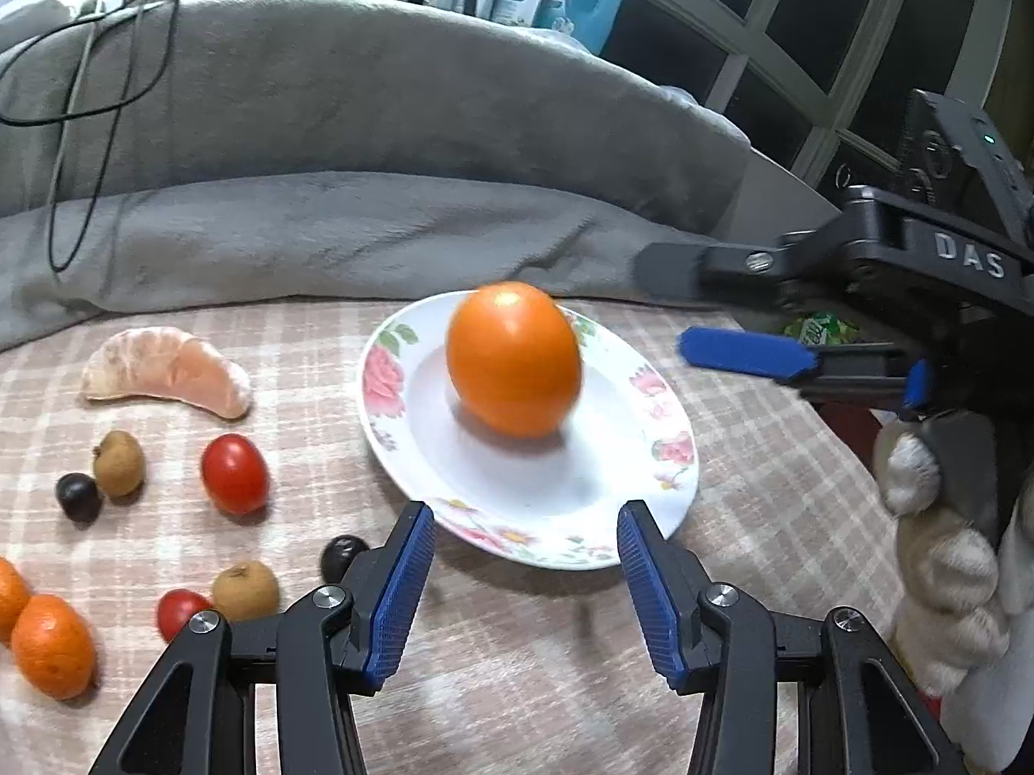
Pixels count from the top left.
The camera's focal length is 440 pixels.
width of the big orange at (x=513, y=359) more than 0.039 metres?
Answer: yes
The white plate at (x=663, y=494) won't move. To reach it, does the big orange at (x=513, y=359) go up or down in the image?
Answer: down
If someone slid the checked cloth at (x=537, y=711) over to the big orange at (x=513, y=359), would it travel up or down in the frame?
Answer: up
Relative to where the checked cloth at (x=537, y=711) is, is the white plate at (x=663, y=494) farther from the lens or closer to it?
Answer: farther
